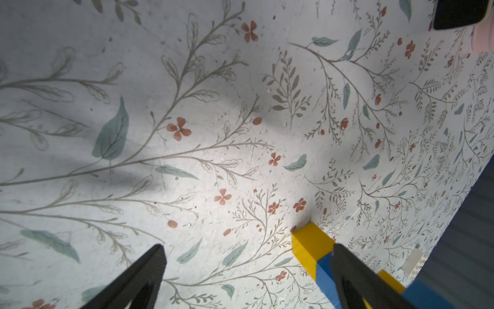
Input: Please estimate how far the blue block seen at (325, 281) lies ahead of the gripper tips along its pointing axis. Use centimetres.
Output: 3.3
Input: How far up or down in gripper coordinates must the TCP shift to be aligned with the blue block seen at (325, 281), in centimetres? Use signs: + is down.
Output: 8.7
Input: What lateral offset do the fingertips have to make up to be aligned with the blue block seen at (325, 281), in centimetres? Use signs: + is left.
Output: -7.5
